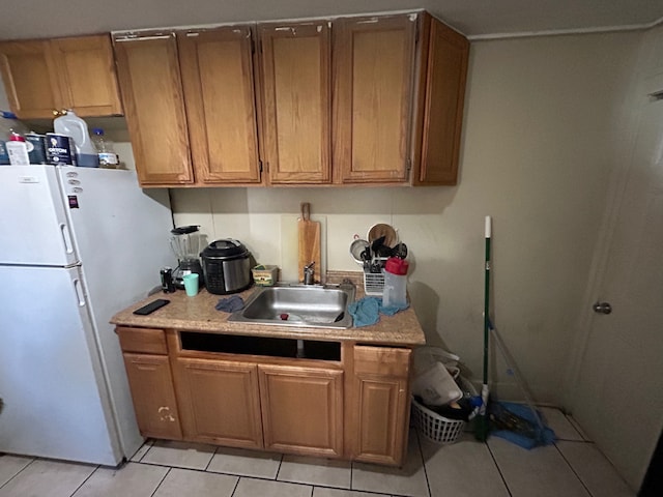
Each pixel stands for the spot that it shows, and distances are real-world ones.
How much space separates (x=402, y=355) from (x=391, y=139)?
102 cm

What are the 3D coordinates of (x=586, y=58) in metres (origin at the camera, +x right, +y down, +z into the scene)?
(1.32, -0.98, 1.39)

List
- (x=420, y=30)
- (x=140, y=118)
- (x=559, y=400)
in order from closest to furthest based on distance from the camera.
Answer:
(x=420, y=30), (x=140, y=118), (x=559, y=400)

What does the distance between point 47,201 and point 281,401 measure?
136 centimetres

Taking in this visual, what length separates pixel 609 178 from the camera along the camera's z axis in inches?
59.2

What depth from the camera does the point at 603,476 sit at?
4.61 ft

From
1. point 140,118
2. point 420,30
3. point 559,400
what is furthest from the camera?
point 559,400

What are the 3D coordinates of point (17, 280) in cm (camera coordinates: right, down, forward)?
(-144, 15, 124)

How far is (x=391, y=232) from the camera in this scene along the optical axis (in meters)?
1.71

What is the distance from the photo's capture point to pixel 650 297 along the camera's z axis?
1.29 metres

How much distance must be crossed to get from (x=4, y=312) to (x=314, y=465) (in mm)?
1718

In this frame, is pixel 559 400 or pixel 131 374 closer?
pixel 131 374

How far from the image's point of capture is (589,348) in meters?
1.64

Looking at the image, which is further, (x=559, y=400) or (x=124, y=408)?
(x=559, y=400)

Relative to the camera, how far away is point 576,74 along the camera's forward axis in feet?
4.65

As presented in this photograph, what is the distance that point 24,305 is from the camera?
4.17ft

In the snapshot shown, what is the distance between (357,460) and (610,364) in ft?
4.84

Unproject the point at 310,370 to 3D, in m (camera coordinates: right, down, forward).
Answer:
(-0.10, 0.58, 1.28)

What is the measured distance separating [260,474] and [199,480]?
12.2 inches

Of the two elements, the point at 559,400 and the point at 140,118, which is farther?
the point at 559,400

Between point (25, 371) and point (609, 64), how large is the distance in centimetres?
335

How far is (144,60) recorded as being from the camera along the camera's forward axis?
4.46 feet

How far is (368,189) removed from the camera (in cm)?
167
